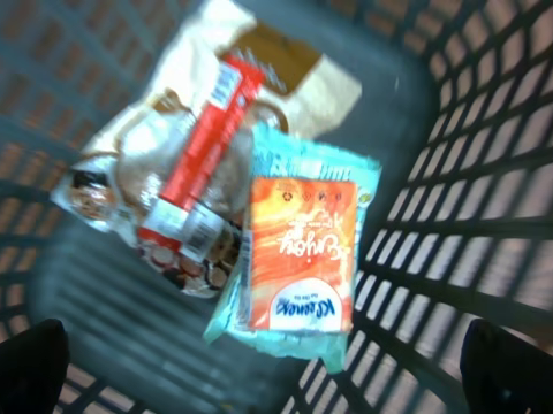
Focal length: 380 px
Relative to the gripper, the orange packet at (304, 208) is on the right.
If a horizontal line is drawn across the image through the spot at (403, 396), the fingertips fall above it.
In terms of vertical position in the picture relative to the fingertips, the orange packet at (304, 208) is further up.
